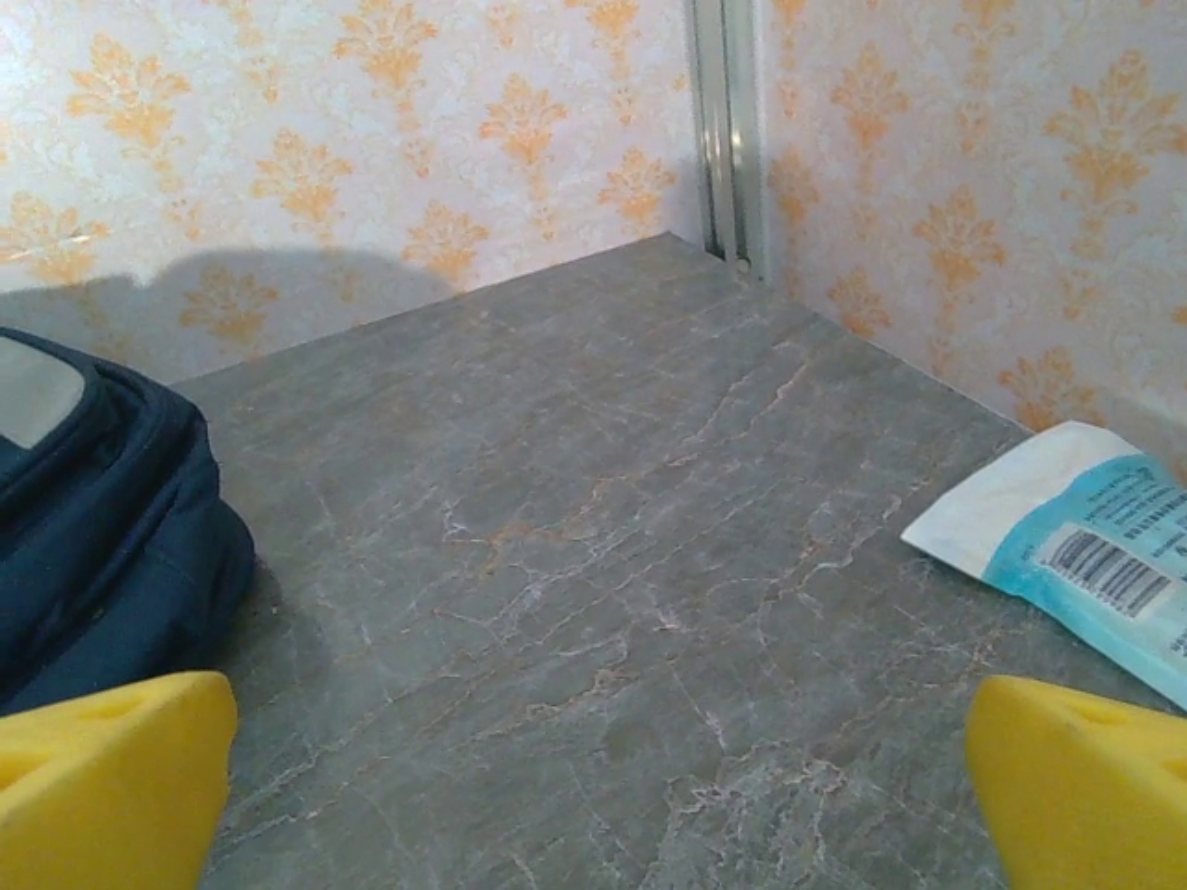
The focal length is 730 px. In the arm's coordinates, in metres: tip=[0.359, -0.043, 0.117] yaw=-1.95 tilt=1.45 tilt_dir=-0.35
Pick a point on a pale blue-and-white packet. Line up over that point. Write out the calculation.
Pale blue-and-white packet: at (1085, 547)
Going straight down, the gripper lands: below the picture
Gap right in the picture ≈ 0.127 m
Gap up in the picture ≈ 0.100 m
Picture right, in the arm's axes = (cos(yaw), sin(yaw)) = (cos(-1.95), sin(-1.95)) = (-0.370, -0.929)
Picture up, in the arm's axes = (-sin(yaw), cos(yaw)) = (0.929, -0.370)
Move = gap right * picture right + gap up * picture up = 0.127 * (-0.370, -0.929) + 0.100 * (0.929, -0.370) = (0.046, -0.155) m
New position = tip + move = (0.359, -0.043) + (0.046, -0.155) = (0.405, -0.198) m
Length of the move = sqrt(0.046^2 + (-0.155)^2) = 0.162 m
Lined up to begin with (within 0.02 m)? 0.162 >= 0.02, so no
